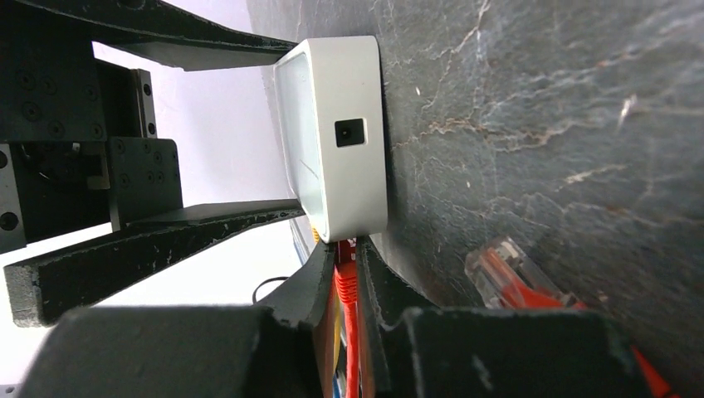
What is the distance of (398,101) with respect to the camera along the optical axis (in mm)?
107

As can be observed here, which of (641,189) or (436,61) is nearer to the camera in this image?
(641,189)

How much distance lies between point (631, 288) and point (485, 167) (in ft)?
0.11

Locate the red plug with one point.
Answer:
[346, 281]

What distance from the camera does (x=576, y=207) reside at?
5.6 cm

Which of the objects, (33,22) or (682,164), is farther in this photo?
(33,22)

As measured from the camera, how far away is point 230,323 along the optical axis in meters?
0.03

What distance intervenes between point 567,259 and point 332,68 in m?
0.08

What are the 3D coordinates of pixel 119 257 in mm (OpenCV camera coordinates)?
(-85, 21, 131)

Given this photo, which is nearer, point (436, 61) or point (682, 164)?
point (682, 164)

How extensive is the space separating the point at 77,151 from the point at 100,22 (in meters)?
0.06

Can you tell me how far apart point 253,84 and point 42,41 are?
0.47m

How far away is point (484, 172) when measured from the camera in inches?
3.01

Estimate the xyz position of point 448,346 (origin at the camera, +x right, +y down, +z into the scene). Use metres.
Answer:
(0.009, 0.013, 0.032)

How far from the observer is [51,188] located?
139 millimetres

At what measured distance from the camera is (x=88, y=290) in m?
0.12

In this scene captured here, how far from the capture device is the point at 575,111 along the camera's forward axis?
0.05 metres

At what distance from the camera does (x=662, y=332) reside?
0.05 metres

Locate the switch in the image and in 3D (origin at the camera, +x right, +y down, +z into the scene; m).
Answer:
(349, 124), at (0.000, -0.024, 0.115)
